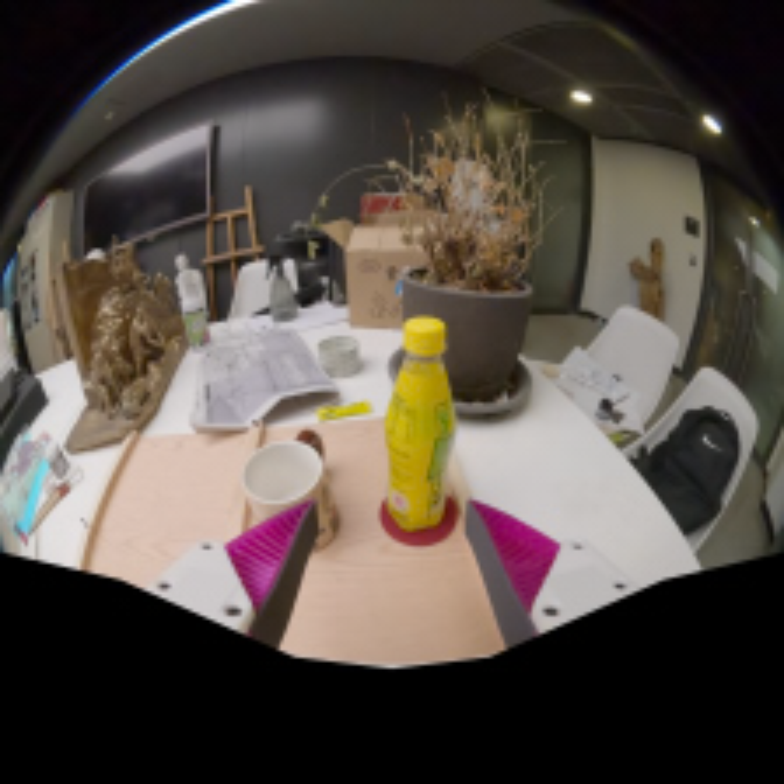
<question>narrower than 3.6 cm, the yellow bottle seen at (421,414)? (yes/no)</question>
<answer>no</answer>
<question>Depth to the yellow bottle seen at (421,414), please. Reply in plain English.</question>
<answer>The yellow bottle seen at (421,414) has a depth from the camera of 0.232 m.</answer>
